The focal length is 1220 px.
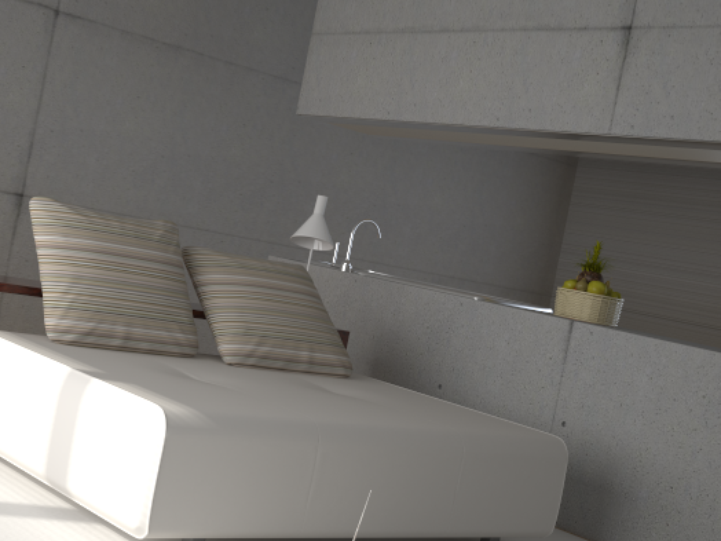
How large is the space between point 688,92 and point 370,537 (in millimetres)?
2695

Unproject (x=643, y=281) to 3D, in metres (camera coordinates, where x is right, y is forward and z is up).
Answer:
(2.44, 10.80, -0.09)

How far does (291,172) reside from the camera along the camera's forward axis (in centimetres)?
922

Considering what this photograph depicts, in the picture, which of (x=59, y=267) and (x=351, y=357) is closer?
(x=59, y=267)

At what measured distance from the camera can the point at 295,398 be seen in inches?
192

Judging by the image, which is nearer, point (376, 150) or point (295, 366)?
point (295, 366)

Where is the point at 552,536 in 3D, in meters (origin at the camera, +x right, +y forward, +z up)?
(0.90, 5.88, -1.26)

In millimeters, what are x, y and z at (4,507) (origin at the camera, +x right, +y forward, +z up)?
(-1276, 4296, -851)

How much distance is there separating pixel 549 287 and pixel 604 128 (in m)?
5.32

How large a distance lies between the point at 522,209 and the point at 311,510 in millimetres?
6982

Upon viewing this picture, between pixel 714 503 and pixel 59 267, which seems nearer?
pixel 59 267

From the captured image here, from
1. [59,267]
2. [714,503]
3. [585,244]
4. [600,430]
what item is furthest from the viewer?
[585,244]

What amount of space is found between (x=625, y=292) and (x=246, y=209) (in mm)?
3753

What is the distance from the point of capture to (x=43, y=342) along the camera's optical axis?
5.03 m

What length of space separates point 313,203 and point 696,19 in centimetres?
405

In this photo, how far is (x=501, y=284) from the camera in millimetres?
10999

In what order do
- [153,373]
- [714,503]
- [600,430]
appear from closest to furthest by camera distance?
1. [153,373]
2. [714,503]
3. [600,430]

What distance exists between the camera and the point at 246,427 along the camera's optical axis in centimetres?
417

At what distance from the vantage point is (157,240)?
5.58m

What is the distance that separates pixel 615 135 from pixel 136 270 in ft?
8.24

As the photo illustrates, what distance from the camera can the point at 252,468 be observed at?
419 cm

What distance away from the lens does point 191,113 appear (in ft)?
28.0

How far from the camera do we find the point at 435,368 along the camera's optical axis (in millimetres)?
6845
